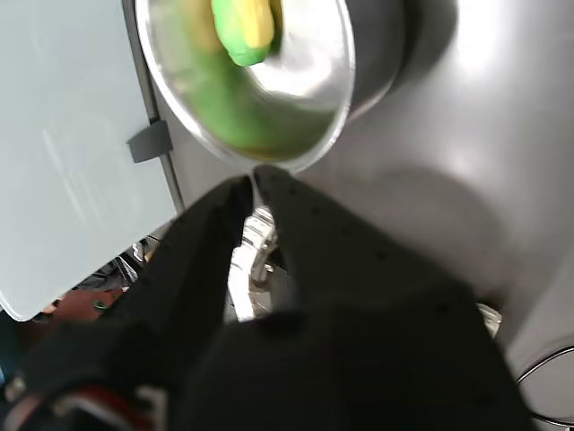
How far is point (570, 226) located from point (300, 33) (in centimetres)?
27.9

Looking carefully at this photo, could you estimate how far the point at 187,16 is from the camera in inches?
12.20

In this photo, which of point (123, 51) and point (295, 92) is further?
point (123, 51)

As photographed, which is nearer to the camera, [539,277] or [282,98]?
[539,277]

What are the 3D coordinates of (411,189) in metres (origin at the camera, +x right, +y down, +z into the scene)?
(0.117, -0.025, 0.325)

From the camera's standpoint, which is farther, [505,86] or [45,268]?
[45,268]

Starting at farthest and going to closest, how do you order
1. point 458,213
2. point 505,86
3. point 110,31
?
point 110,31 > point 458,213 > point 505,86

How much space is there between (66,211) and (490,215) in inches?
20.85

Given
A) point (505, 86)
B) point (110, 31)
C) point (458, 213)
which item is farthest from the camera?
point (110, 31)

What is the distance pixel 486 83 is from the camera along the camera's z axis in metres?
0.225

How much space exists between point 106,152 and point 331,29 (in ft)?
1.258

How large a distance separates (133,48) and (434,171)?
0.445 meters

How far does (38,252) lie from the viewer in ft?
1.559

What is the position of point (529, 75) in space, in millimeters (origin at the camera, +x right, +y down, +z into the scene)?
(171, -96, 198)

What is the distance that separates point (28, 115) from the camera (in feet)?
1.334

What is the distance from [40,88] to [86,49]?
3.35 inches

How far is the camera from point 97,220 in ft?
1.775

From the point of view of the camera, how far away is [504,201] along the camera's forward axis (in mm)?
262

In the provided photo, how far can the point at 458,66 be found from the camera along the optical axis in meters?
0.233

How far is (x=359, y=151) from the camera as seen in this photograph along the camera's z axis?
34.1 centimetres

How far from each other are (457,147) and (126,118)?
45.5cm

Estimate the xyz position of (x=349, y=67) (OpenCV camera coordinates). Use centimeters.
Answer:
(3.6, -7.6, 18.2)

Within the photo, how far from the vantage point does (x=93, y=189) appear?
52.2 cm
